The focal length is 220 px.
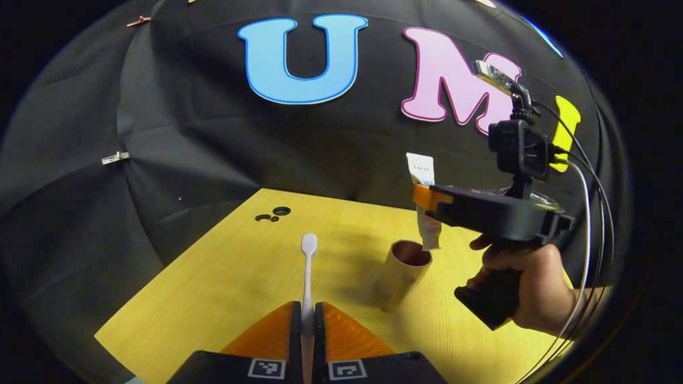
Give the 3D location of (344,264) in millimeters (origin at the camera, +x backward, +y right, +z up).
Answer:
(-412, 9, -165)

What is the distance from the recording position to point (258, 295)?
0.304m

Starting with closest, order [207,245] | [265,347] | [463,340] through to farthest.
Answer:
[265,347] → [463,340] → [207,245]

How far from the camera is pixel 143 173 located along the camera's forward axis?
44.3 cm

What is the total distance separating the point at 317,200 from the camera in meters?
0.677

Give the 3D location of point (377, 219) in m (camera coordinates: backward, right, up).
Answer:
(-0.597, 0.103, -0.086)

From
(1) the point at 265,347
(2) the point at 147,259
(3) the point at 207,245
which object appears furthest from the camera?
(2) the point at 147,259

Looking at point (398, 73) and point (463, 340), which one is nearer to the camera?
point (463, 340)

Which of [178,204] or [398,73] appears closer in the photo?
[398,73]

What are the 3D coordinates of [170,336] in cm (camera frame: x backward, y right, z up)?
(-17.0, -25.0, -24.5)

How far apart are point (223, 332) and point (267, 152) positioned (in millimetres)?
543

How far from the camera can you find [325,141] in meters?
0.572

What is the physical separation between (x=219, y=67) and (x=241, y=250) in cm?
57.3

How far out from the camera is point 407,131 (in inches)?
20.68

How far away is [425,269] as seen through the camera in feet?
0.970

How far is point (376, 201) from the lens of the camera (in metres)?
0.663

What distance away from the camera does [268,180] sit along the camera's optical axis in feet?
2.183

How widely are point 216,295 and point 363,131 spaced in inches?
21.12

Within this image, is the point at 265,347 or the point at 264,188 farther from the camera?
the point at 264,188

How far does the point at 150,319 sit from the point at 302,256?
0.339 metres

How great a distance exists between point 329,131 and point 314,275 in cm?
40.6

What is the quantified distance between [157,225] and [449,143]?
36.86 inches

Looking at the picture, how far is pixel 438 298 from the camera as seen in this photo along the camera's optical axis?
334mm
